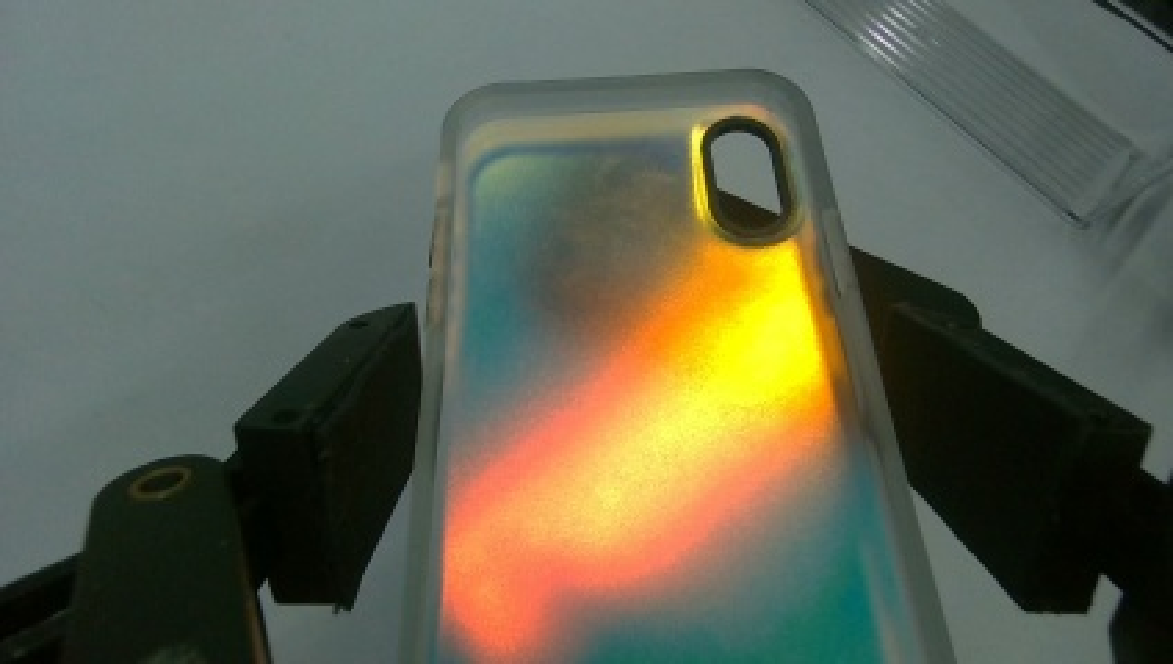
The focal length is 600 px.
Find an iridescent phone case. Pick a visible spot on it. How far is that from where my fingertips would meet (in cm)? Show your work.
Where the fingertips would meet: at (640, 343), depth ~ 11.2 cm
Iridescent phone case: at (662, 518), depth ~ 7.8 cm
Ahead = object depth - fingertip depth = 7.8 - 11.2 = -3.4 cm
Right of the fingertips ~ 0.0 cm
Down from the fingertips ~ 2.2 cm
Straight-line distance = sqrt(ahead**2 + right**2 + down**2) = sqrt((-3.4)**2 + 0.0**2 + 2.2**2) = 4.0 cm
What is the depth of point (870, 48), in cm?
30.8
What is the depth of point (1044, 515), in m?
0.07
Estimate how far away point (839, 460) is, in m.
0.08
